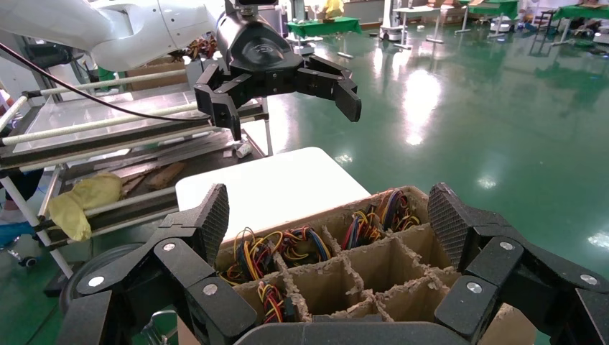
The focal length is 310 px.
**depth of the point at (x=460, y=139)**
2.61 m

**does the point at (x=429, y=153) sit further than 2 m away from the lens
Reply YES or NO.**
YES

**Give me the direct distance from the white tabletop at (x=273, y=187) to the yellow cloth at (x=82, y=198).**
1.06 m

